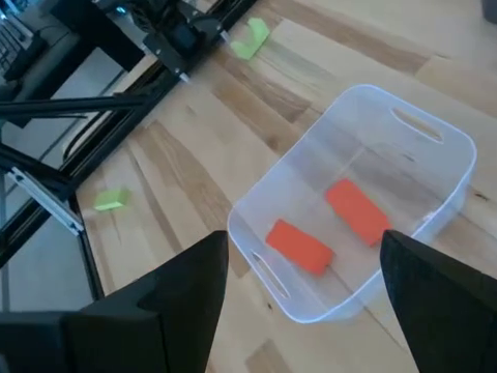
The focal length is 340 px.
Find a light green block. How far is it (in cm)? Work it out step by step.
Pixel: (245, 50)
Endpoints: (237, 56), (263, 21)
Span in the image = sqrt((263 - 237)**2 + (56 - 21)**2) = 44 px
Physical span ~ 7.4 cm
Distance = focal length * physical span / span in the image = 340 * 7.4 / 44 = 57.2 cm
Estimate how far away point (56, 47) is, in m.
0.873
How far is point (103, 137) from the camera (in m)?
0.654
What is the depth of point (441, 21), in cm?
40.8
